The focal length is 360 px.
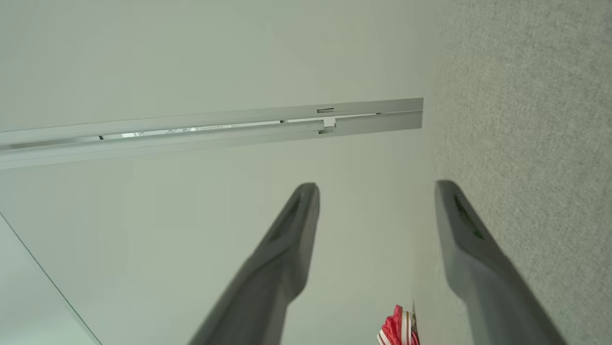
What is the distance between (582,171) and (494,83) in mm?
89

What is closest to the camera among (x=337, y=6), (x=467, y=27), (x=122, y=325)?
(x=467, y=27)

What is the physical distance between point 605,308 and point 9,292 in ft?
4.289

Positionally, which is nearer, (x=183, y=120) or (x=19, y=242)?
(x=183, y=120)

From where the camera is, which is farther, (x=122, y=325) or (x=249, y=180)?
(x=122, y=325)

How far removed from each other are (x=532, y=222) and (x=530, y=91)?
2.76 inches

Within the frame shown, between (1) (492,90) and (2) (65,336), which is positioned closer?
(1) (492,90)

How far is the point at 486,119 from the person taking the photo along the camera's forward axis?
0.218 metres

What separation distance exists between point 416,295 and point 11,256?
3.239ft

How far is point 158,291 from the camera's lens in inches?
41.28

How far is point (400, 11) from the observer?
24.90 inches

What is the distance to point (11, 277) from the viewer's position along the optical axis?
1.012 metres

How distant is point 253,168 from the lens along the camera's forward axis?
0.829 m

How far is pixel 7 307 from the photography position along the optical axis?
1080 mm

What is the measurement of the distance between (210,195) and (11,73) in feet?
1.407

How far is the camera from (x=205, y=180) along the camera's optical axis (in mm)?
848

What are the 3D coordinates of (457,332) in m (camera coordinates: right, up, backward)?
(0.143, -0.153, -0.324)

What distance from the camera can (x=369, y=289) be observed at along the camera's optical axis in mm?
1062

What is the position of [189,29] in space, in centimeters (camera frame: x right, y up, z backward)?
(-20.6, 25.6, -67.1)

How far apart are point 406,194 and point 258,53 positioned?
1.540 ft

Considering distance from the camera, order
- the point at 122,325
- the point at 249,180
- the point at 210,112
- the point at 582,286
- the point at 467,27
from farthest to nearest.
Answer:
the point at 122,325 → the point at 249,180 → the point at 210,112 → the point at 467,27 → the point at 582,286

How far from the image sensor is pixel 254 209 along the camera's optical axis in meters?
0.895

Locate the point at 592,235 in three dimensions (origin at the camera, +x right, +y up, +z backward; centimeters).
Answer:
(12.1, -2.7, -13.4)
